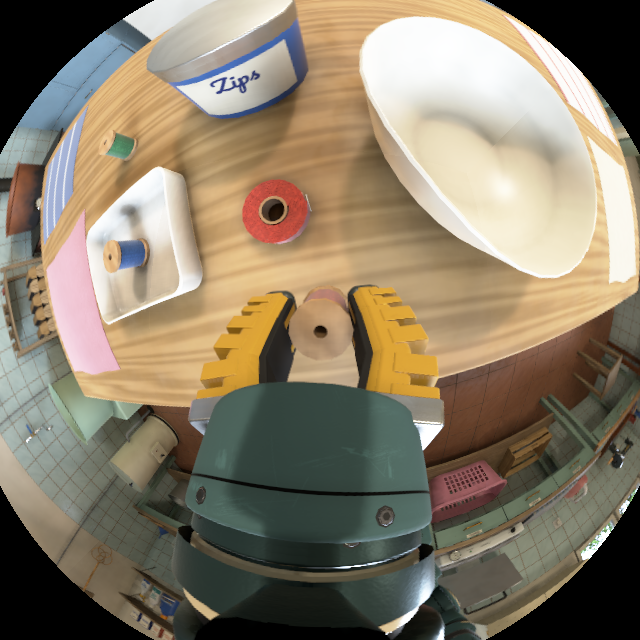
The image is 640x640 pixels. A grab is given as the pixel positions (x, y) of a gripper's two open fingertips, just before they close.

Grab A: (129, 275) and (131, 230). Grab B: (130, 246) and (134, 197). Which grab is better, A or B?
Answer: A

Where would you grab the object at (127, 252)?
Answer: [[132, 228], [133, 278]]

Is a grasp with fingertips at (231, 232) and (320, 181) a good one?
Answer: Yes

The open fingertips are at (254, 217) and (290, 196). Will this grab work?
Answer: No

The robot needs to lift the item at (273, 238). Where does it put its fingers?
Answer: [[254, 251], [303, 176]]

